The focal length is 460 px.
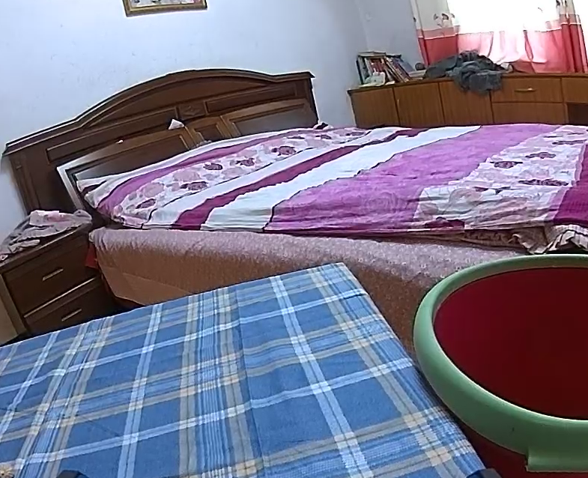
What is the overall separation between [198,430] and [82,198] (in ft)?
6.289

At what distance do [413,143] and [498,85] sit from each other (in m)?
1.409

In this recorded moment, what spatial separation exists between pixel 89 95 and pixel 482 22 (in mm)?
2738

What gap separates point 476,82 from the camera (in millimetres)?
2879

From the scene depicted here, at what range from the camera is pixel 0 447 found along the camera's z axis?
325mm

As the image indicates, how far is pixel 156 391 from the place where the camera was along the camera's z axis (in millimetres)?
374

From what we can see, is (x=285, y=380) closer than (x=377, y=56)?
Yes

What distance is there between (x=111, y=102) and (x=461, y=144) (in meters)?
1.676

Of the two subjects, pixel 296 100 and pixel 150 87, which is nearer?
pixel 150 87

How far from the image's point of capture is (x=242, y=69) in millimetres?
2865

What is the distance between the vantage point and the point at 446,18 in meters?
3.132

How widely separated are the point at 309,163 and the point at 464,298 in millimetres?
1568

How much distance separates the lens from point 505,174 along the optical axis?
3.520 ft

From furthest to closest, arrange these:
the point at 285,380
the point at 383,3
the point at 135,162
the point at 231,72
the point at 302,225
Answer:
1. the point at 383,3
2. the point at 231,72
3. the point at 135,162
4. the point at 302,225
5. the point at 285,380

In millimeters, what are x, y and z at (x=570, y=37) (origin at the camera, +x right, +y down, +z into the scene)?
(1839, -1491, 2517)

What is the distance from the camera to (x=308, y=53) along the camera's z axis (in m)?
3.308

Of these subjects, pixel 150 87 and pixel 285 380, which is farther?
pixel 150 87

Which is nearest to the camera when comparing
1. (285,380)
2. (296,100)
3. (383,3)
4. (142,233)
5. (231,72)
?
(285,380)

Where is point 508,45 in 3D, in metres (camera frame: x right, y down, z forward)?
(1.562, -1.526, 2.967)

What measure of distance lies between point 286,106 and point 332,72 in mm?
739

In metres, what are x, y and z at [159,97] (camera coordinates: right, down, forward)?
(-0.716, -0.807, 2.397)

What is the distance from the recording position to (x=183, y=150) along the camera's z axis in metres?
2.416

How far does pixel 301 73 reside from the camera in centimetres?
316.1
